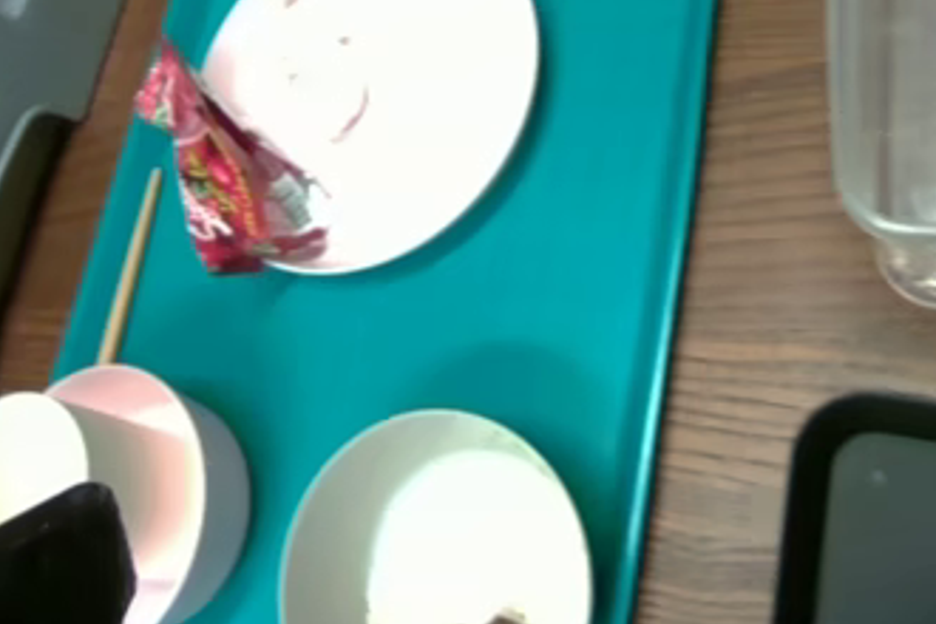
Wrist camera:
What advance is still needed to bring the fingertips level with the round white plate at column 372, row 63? 0.370 metres.
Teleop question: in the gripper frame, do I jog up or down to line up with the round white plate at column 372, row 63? Down.
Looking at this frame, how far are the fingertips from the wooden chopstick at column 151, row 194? 0.442 metres.
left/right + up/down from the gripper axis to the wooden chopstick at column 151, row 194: 0.217 metres left, then 0.125 metres down.
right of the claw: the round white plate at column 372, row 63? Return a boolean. False
